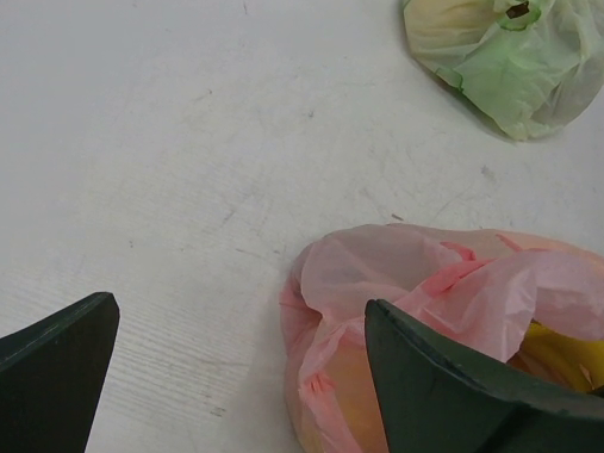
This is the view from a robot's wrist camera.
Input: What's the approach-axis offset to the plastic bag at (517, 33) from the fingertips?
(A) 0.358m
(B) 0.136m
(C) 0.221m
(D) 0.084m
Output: (A)
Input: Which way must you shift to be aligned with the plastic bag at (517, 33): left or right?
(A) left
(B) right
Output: (B)
